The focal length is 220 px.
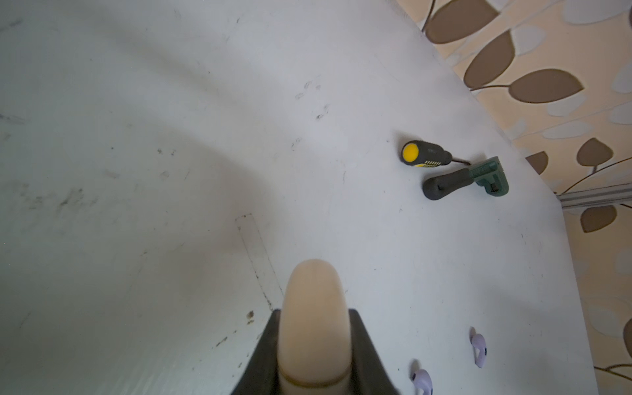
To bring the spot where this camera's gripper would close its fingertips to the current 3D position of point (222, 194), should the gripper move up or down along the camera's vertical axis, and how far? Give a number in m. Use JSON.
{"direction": "up", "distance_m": 0.052}

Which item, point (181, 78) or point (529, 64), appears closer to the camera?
point (181, 78)

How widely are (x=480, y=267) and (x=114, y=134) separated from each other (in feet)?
1.34

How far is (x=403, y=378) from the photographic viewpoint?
194 millimetres

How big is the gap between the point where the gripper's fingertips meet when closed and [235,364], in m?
0.07

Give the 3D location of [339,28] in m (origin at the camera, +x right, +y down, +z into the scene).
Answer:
(0.027, -0.181, 0.252)

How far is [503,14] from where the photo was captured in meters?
0.35

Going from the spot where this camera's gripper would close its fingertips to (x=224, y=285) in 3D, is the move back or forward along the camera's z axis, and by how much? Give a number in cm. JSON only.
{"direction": "forward", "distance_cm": 4.1}

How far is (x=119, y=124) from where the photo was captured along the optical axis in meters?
0.12

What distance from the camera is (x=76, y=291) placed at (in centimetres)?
10.2

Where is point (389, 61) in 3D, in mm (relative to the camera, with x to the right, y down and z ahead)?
(98, -168, 293)

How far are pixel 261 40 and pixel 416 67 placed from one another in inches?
9.98

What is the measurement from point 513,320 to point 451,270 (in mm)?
170

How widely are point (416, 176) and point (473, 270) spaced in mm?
150

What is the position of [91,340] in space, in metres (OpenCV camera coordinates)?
(-0.103, 0.062, 0.101)

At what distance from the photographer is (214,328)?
0.13 meters

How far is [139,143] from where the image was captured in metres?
0.13

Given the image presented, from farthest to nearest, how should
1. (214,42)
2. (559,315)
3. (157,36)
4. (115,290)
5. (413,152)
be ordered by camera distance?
(559,315)
(413,152)
(214,42)
(157,36)
(115,290)

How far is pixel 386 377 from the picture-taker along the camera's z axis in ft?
0.20

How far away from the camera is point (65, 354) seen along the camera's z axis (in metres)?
0.10

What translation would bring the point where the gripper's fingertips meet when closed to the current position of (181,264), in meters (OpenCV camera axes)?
(-0.076, -0.015, 0.031)

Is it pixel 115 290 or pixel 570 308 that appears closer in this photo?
pixel 115 290

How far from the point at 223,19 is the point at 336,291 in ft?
0.67

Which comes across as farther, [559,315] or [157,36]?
[559,315]

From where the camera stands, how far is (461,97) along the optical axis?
0.40 meters

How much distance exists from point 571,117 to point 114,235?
29.43 inches

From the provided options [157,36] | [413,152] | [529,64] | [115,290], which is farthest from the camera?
[529,64]
